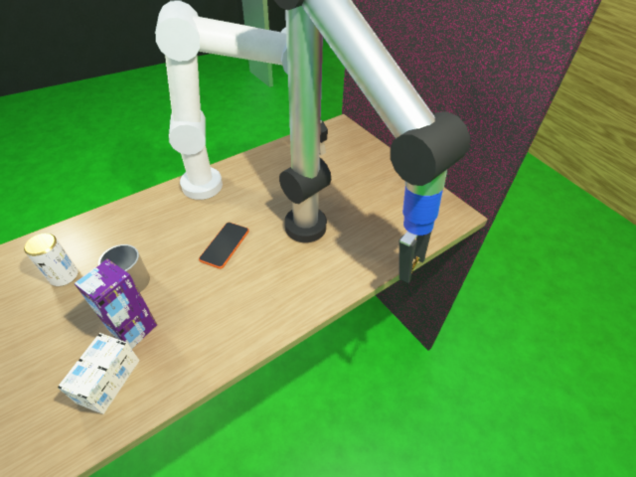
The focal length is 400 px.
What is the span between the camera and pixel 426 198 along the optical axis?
0.677m

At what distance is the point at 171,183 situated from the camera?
122.3 centimetres

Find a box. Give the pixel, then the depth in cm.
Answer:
(117, 302), 76.7 cm

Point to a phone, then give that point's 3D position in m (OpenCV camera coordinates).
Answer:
(224, 245), at (-0.244, 0.019, 1.050)

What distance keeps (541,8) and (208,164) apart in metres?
0.865

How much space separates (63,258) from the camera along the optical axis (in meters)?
0.929

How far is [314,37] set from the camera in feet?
2.309

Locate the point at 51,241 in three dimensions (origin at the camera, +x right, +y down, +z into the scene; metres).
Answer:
(-0.595, 0.008, 0.899)

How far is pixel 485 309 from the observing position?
6.161ft

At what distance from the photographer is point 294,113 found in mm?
818

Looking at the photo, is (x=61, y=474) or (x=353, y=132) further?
(x=353, y=132)

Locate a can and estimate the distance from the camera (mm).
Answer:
[51,259], 901 mm

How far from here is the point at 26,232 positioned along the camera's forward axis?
2.152 m

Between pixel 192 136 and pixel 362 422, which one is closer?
pixel 192 136

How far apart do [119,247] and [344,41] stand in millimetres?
682

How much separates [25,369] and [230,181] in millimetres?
687

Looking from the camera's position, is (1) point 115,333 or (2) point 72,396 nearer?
(2) point 72,396

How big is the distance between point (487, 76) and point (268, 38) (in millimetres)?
519

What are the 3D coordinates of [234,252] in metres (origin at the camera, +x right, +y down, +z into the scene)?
(-0.217, 0.037, 1.043)

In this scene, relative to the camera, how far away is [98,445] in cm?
73.6
